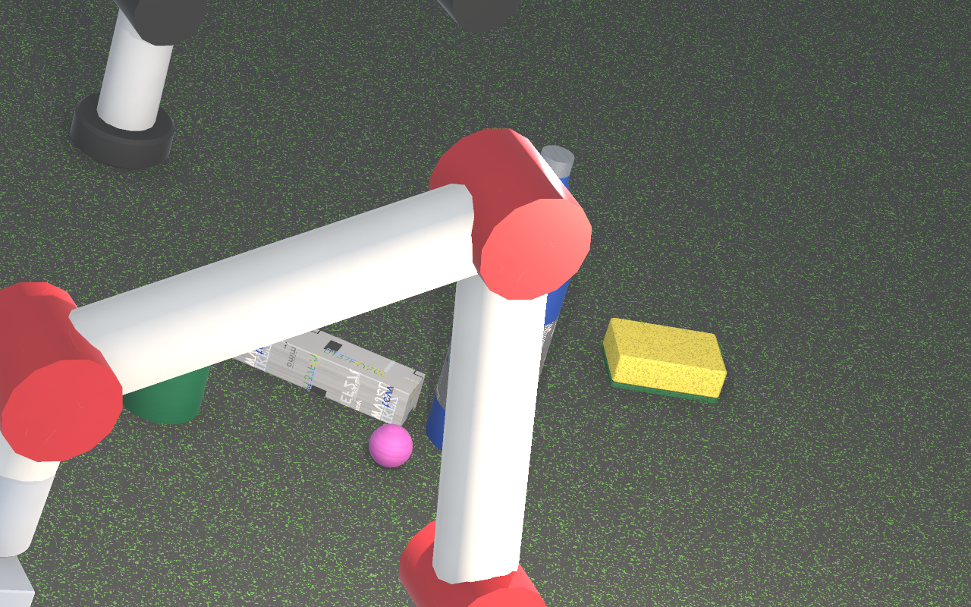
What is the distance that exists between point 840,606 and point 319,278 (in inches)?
34.89

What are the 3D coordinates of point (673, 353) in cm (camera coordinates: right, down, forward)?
(18.4, 4.9, 329.4)

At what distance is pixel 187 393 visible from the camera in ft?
9.92

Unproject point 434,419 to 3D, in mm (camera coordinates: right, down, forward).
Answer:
(-47, 108, 3115)

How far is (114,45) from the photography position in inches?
132.54

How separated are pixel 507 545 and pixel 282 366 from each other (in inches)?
24.35

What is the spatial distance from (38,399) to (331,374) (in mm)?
854

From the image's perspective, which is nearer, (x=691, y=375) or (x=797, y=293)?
(x=691, y=375)

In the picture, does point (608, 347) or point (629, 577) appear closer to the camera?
point (629, 577)

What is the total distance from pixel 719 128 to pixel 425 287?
1474 mm

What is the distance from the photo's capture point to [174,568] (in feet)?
9.37

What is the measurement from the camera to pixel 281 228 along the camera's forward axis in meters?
3.38

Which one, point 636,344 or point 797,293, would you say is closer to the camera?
point 636,344

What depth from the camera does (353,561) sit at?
115.34 inches

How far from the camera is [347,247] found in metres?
2.36

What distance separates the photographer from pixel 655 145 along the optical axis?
3744mm

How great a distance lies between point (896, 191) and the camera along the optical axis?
3799 millimetres
